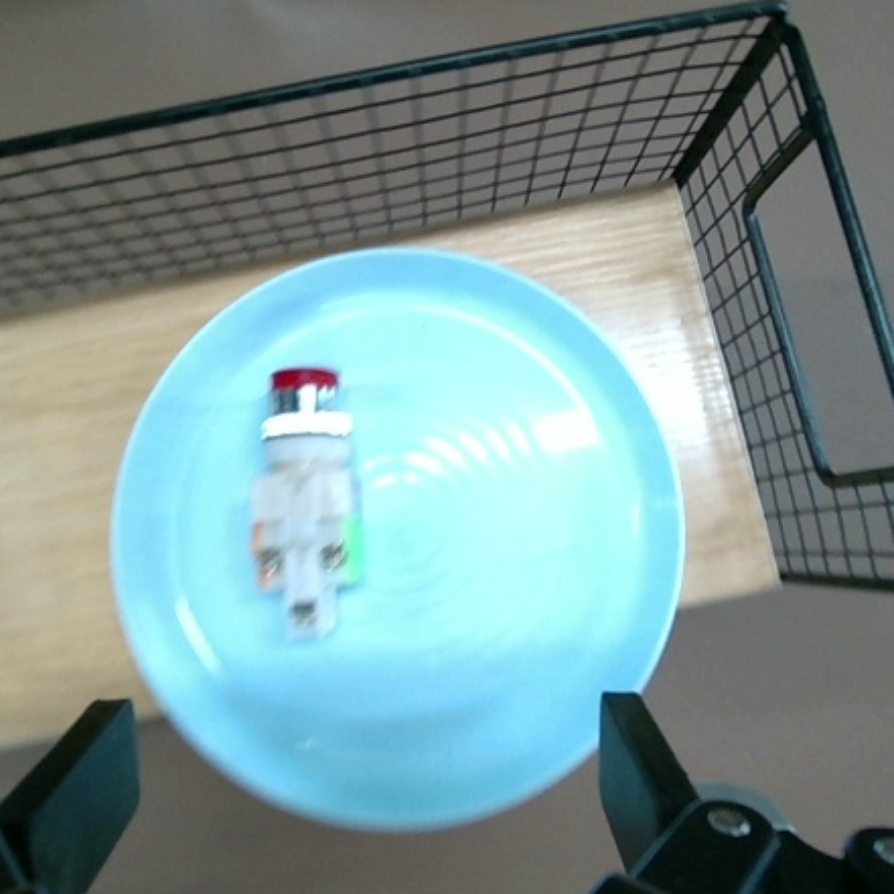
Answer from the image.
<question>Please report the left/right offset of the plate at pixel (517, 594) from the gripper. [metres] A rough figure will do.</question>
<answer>right by 0.04 metres</answer>
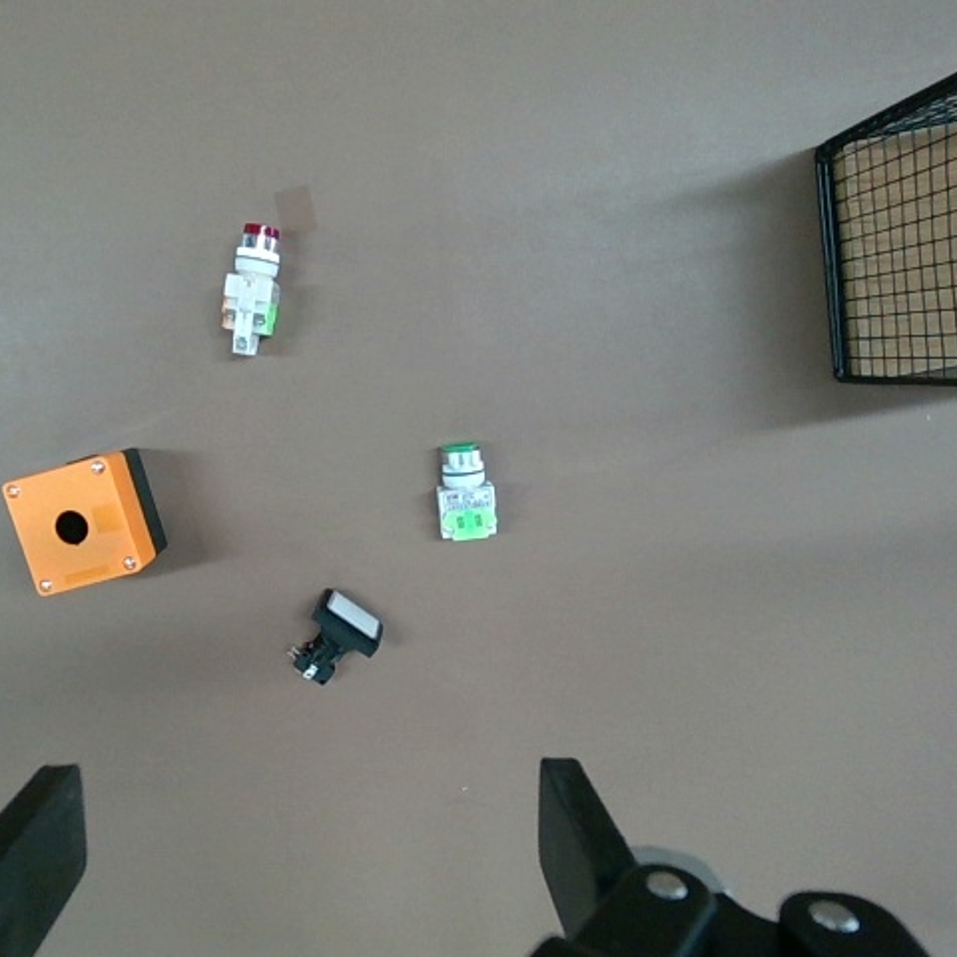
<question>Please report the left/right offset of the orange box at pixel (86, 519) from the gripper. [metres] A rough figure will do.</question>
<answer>left by 0.17 metres</answer>
